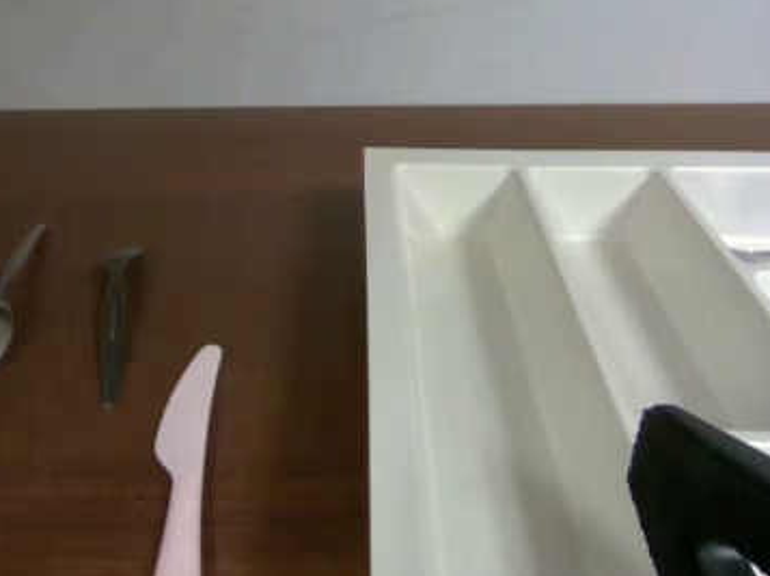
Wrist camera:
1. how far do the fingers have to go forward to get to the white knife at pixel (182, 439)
0.157 meters
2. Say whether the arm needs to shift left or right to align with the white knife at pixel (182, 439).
left
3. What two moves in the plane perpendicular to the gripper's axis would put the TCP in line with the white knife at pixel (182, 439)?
left: 0.054 meters; down: 0.156 meters
